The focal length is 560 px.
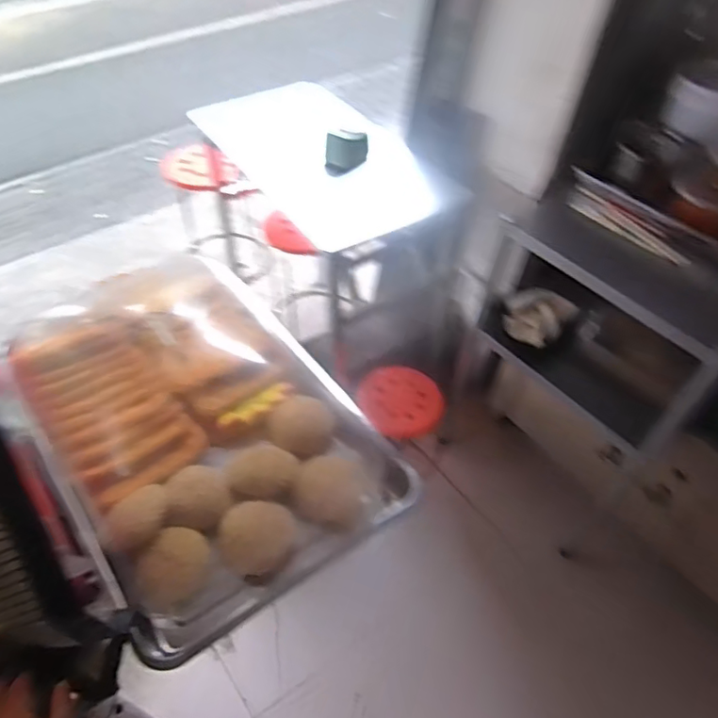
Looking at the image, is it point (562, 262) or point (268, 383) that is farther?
point (562, 262)

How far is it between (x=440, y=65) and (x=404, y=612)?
55.71 inches

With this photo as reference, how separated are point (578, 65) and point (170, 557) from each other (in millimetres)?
1194

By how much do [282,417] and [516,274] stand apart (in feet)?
3.078

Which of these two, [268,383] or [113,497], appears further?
[268,383]

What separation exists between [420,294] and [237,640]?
1044mm

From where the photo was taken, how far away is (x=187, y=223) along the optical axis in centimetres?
244.2

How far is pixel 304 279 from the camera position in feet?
6.535

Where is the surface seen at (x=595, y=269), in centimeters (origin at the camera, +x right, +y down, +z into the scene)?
(53.1, -19.8, 131.9)

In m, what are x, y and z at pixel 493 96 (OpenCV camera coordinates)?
(0.294, -0.577, 1.313)

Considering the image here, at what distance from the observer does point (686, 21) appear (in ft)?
4.517

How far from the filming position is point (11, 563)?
0.346m

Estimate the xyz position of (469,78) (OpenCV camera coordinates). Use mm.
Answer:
(259, -661, 1407)

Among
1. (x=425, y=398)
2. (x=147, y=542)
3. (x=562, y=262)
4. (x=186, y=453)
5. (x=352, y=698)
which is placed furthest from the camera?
(x=425, y=398)

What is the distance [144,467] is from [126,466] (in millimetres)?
25

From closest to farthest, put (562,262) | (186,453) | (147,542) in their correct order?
(147,542), (186,453), (562,262)

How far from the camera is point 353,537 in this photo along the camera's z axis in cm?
70.6

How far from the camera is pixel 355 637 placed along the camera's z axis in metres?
1.427

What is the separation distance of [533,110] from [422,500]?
3.563 feet

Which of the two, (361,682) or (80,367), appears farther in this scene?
(361,682)

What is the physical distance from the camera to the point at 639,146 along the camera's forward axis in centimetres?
124.9

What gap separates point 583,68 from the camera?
1.206m

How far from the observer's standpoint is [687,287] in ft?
3.884
